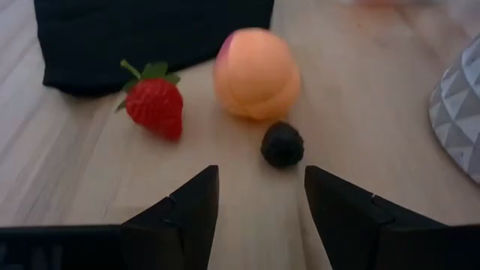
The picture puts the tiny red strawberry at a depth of 13.1 centimeters.
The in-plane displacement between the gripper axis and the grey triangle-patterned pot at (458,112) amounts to 10.6 centimeters to the right and 2.4 centimeters up.
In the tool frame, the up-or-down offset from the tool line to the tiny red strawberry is 2.6 centimeters up.
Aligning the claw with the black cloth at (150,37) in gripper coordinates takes 8.8 centimeters to the left and 6.5 centimeters up.
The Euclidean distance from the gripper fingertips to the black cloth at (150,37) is 16.5 centimeters.
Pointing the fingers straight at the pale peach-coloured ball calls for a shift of 0.3 centimeters to the left and 4.4 centimeters up.
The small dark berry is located 2.4 centimeters from the end effector's fingertips.
